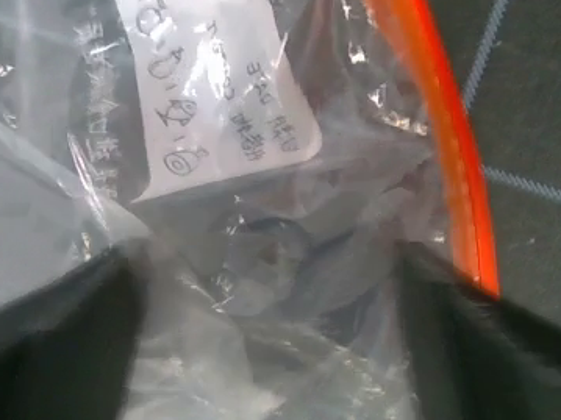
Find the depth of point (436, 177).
181 mm

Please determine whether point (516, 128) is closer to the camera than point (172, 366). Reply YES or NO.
YES

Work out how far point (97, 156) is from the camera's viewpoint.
200 mm

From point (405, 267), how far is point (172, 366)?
95 mm

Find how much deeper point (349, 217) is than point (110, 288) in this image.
76 mm

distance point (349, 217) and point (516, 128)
55 mm

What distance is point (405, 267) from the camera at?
142 mm

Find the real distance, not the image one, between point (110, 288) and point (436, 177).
107 mm

